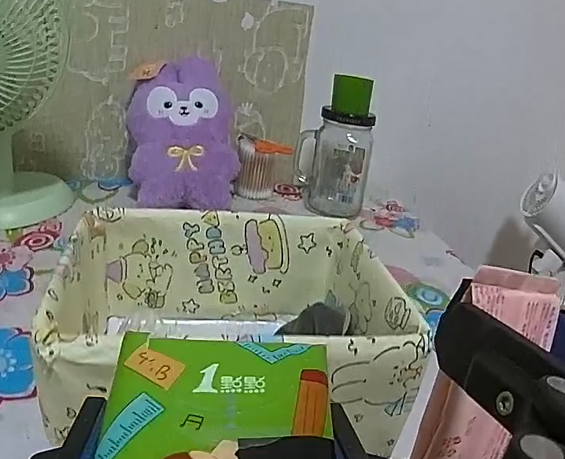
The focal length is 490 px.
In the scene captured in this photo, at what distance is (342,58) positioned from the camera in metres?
0.706

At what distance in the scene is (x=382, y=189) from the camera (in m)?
0.806

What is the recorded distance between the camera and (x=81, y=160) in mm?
665

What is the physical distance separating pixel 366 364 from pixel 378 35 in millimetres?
616

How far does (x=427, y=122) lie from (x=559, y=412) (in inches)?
30.24

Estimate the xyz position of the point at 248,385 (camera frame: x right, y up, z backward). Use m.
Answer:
(-0.007, -0.034, -0.104)

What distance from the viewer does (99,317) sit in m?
0.310

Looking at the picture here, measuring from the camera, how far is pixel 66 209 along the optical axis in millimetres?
561

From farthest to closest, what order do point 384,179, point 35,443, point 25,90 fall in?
point 384,179 → point 25,90 → point 35,443

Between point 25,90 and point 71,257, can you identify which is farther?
point 25,90

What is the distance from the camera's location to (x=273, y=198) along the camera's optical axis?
2.239 feet

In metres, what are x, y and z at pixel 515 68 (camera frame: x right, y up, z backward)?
(0.432, 0.300, -0.780)

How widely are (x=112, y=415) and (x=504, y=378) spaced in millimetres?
83

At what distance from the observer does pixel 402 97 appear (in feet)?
2.467

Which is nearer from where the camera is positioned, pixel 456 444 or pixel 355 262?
pixel 456 444

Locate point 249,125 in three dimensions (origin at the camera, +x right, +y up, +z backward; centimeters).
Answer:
(-4.7, 15.5, -71.1)

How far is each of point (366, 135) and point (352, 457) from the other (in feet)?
1.829

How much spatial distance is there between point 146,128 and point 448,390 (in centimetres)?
53.3

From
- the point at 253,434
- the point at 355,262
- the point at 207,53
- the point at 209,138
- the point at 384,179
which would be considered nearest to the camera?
the point at 253,434

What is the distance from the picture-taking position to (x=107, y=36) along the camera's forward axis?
608mm

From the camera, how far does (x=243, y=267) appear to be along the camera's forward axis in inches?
13.78

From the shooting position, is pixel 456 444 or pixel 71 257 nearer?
pixel 456 444

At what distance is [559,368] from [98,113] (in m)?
0.675
